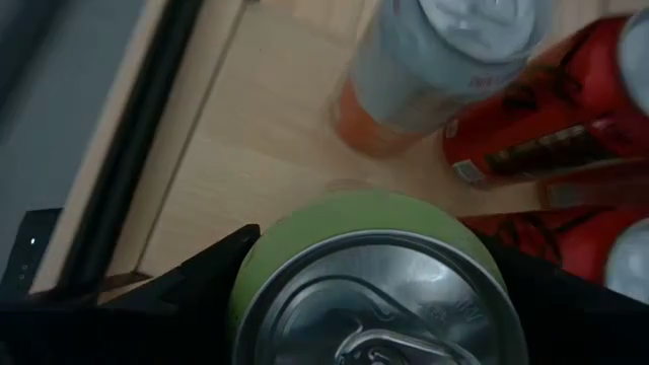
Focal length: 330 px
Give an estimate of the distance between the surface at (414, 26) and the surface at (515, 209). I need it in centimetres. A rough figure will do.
approximately 19 centimetres
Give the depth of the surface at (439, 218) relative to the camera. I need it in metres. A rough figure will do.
approximately 0.07 metres
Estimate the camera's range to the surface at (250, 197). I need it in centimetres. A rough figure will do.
approximately 21 centimetres
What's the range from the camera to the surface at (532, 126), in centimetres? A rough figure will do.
approximately 16 centimetres
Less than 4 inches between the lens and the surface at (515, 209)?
nope
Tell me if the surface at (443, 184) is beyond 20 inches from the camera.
nope
